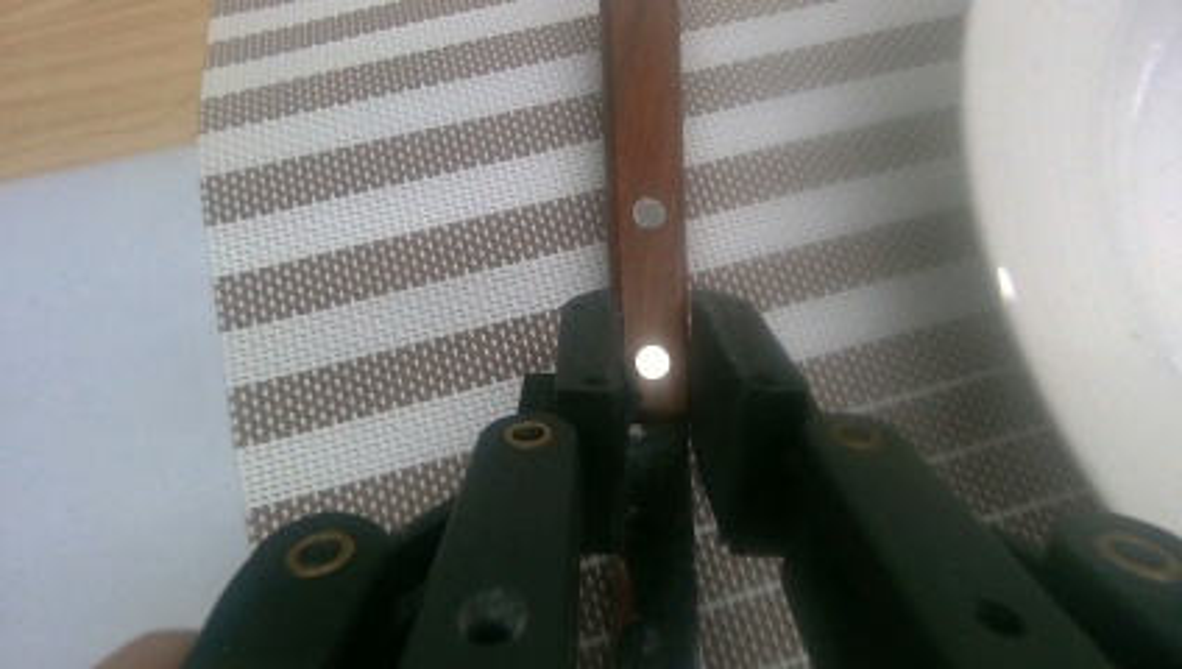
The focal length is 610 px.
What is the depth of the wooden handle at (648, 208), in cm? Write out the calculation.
Physical size ≈ 1.3 cm
Endpoints: (608, 210), (683, 207)
Apparent size = √((683 − 608)² + (210 − 207)²) = 75 px
Distance from the camera = focal length × physical size ÷ apparent size = 610 × 1.3 ÷ 75 = 10.6 cm
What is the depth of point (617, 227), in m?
0.100
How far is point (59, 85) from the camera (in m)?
0.152
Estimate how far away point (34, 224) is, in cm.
12.3
